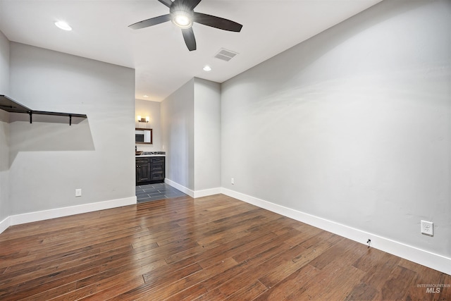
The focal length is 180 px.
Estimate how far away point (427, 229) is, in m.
1.79
